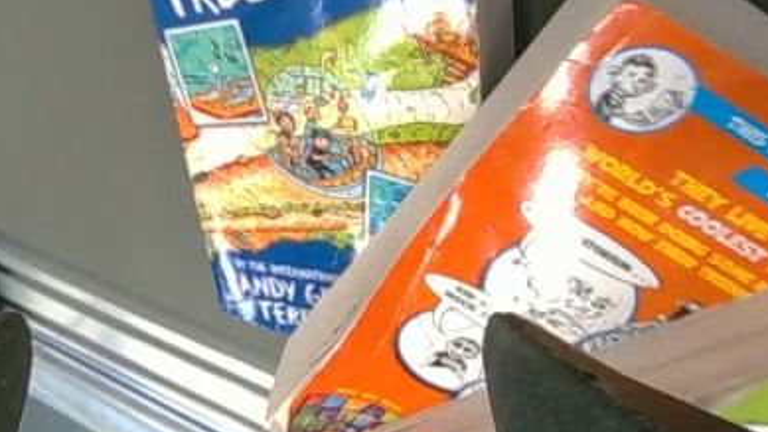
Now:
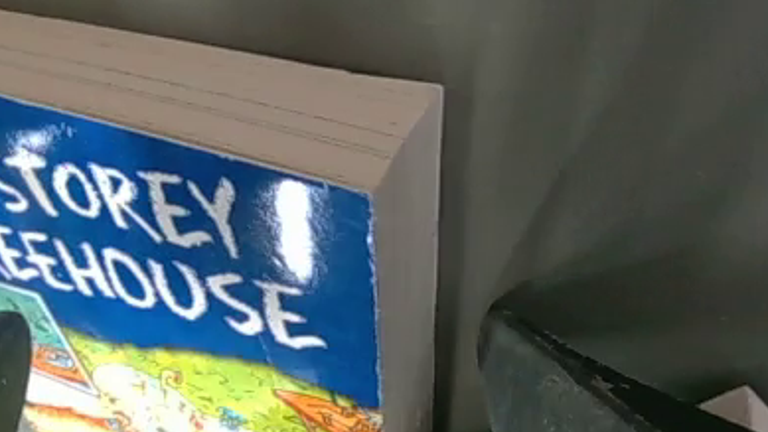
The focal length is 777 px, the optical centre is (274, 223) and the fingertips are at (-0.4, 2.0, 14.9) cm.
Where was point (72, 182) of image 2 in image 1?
out of view
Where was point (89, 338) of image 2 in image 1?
[270, 48]
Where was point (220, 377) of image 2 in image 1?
[365, 36]
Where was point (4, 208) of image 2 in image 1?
out of view
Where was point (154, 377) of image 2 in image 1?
[315, 66]
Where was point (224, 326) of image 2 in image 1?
out of view
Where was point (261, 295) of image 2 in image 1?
out of view
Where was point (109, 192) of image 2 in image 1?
out of view
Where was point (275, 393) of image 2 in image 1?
[404, 29]
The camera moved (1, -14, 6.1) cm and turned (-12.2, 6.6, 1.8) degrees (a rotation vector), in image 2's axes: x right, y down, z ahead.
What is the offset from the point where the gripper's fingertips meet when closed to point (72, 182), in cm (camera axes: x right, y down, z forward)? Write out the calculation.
Same point in image 1: out of view, so can't triangulate
Estimated depth ≈ 14.0 cm
Right of the camera = (x - centre x) × depth / focal length = (72 - 274) × 14.0 / 777 = -3.6 cm
Down from the camera = (y - centre y) × depth / focal length = (182 - 223) × 14.0 / 777 = -0.7 cm
From the fingertips = (right, down, depth) - fingertips = (-3.6, -0.7, 14.0) - (-0.4, 2.0, 14.9) = (-3.2, -2.7, -0.9) cm
Is that point where the fingertips would close? no
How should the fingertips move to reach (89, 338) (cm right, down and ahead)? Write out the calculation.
Same point in image 1: (270, 48)
Lens distortion: small
Corrected for the turn = (270, 48) rotated by (12.2, -6.6, -1.8) degrees = (167, -138)
Shift in y = -138 - 338 = -476 px
Pixels from centre = -138 - 223 = -361 px
Depth = (focal length × move down - pixels from centre × move ahead) / shift = (777 × (-14) - (-361) × 6.1) / (-476) = (-10878 - (-2202.1)) / (-476) = -8675.9 / (-476) = 18.2 cm
Right of the camera = (x - centre x) × depth / focal length = (89 - 274) × 18.2 / 777 = -4.3 cm
Down from the camera = (y - centre y) × depth / focal length = (338 - 223) × 18.2 / 777 = 2.7 cm
From the fingertips = (right, down, depth) - fingertips = (-4.3, 2.7, 18.2) - (-0.4, 2.0, 14.9) = (-3.9, 0.7, 3.3) cm
Is that point where the fingertips would close? no
